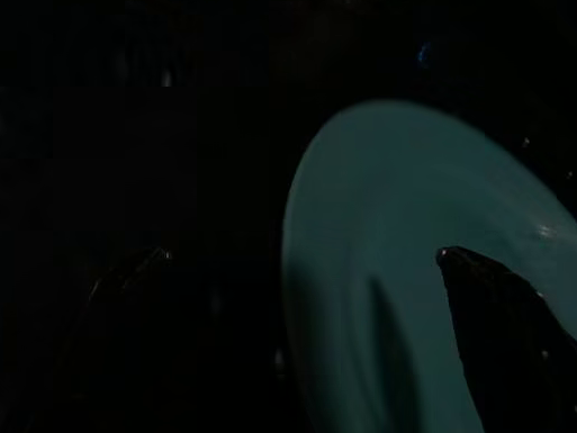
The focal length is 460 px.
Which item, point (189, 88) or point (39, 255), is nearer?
point (39, 255)

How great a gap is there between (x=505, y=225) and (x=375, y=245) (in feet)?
0.361

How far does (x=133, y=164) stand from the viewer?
0.137m

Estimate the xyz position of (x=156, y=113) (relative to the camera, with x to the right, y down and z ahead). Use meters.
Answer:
(-0.045, -0.035, 0.153)

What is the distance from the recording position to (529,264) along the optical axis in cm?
23.7

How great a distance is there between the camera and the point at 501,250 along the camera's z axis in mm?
229

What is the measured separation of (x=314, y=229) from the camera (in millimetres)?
152

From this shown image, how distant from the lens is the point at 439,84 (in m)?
0.293

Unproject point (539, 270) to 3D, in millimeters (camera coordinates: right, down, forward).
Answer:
(129, 28, 239)

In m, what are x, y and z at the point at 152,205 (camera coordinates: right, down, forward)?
(-0.041, -0.003, 0.134)

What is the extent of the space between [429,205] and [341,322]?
9.0 centimetres

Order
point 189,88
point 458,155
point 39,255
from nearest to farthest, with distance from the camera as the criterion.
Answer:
point 39,255 → point 189,88 → point 458,155

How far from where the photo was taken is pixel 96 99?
14.1 centimetres

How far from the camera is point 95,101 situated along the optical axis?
0.462 feet

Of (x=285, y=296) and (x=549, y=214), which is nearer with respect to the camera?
(x=285, y=296)

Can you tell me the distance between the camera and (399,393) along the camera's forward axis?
139 mm

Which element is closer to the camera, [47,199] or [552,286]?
[47,199]

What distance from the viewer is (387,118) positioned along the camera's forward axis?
21.4cm

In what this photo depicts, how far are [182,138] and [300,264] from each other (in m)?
0.059

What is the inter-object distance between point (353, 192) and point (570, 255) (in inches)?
6.03

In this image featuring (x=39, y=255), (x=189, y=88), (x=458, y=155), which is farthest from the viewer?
(x=458, y=155)

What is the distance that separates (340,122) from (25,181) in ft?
0.405

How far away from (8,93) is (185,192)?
0.187 feet
